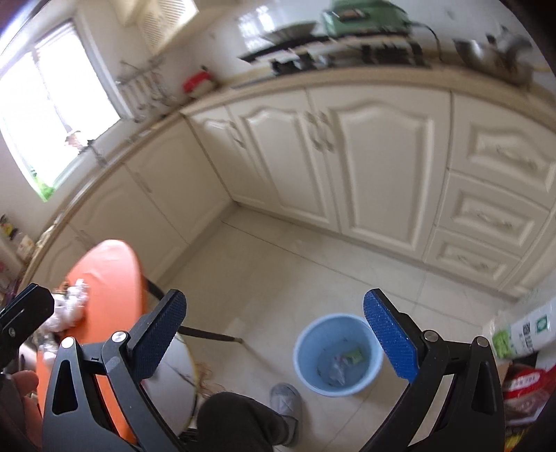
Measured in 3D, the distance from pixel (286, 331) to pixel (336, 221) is 542mm.
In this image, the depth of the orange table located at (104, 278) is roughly 314mm.
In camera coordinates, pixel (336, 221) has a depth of 950mm.
